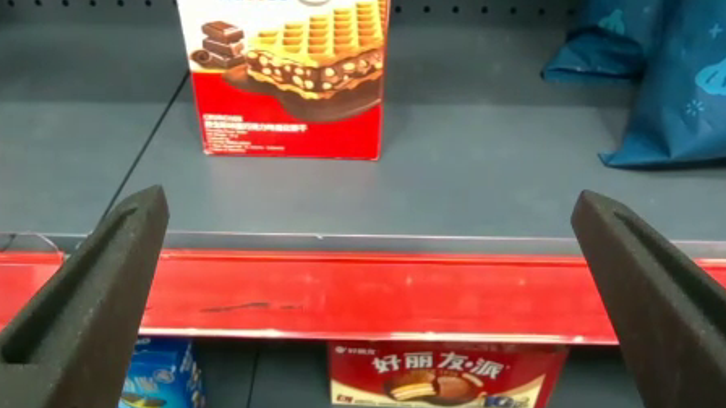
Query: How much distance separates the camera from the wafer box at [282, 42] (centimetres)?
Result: Roughly 24.5 centimetres.
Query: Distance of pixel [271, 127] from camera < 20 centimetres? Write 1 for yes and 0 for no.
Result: 0
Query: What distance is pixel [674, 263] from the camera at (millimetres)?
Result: It's 101 millimetres away.
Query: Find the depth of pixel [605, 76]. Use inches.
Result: Somewhere near 15.5 inches.
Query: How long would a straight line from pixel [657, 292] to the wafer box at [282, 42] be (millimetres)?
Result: I get 196 millimetres.
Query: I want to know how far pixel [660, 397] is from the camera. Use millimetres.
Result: Estimated at 93 millimetres.
